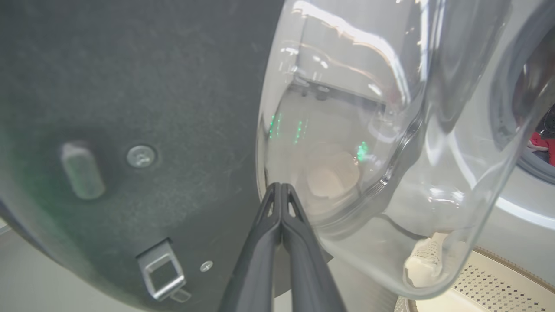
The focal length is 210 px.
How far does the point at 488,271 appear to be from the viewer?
361 mm

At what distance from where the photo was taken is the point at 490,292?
36.9 centimetres

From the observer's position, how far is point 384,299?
0.423 meters

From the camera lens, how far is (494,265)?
0.352m

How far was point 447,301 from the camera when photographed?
412 mm

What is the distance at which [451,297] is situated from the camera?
416mm

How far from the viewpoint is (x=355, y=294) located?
442 millimetres

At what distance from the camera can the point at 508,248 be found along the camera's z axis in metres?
0.357
